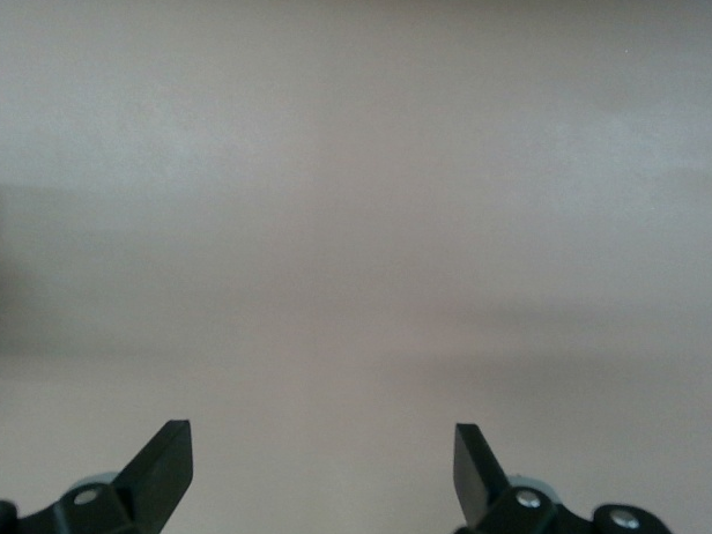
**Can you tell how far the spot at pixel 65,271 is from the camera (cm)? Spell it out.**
fifty-six centimetres

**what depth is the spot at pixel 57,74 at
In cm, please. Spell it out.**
fifty-three centimetres

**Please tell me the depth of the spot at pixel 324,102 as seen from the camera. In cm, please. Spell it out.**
fifty-four centimetres

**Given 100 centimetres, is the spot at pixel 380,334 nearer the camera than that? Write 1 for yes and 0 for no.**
1

